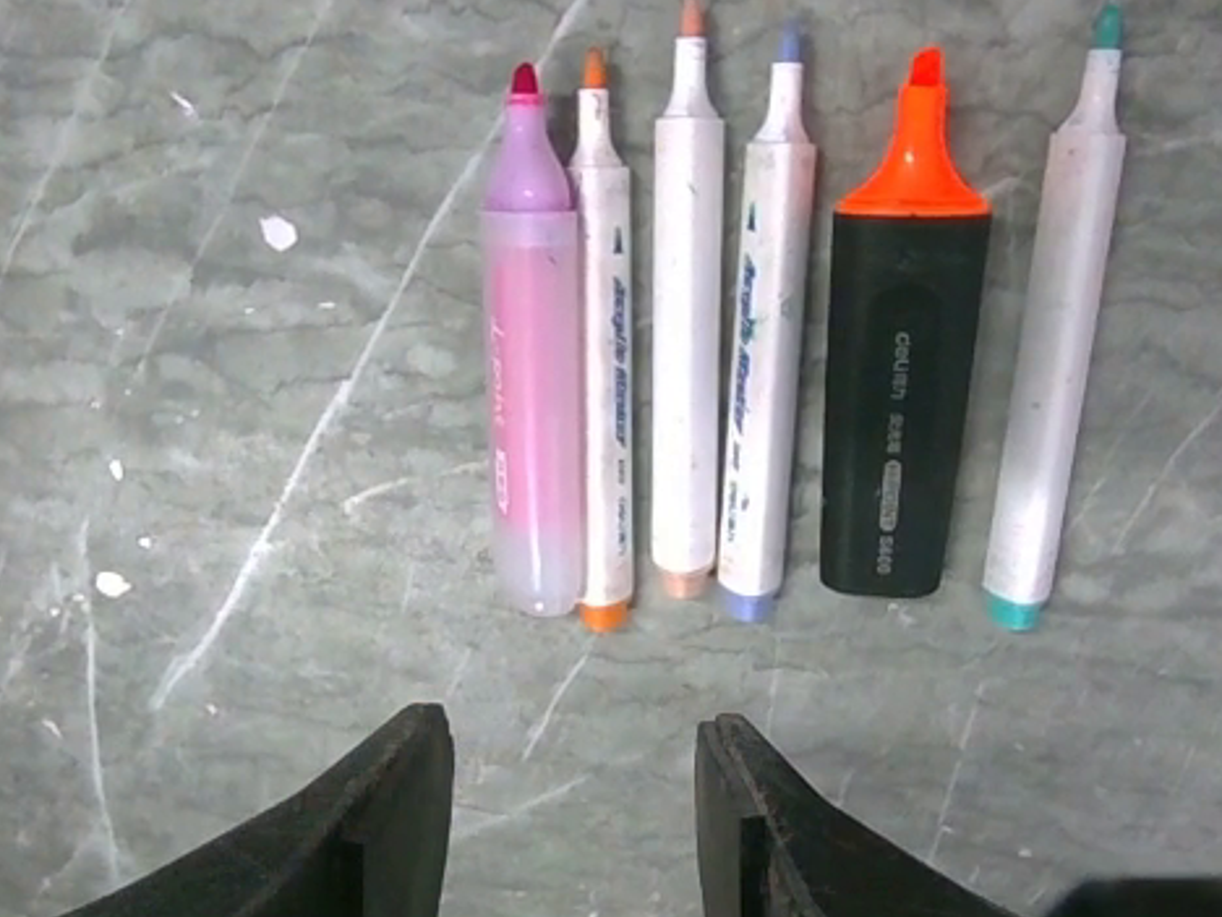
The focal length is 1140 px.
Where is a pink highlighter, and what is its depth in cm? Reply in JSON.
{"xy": [528, 228], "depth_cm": 20.3}
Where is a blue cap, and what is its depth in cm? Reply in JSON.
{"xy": [745, 607], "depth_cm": 23.3}
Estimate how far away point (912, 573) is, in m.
0.224
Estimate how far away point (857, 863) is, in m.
0.091
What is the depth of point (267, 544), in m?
0.257
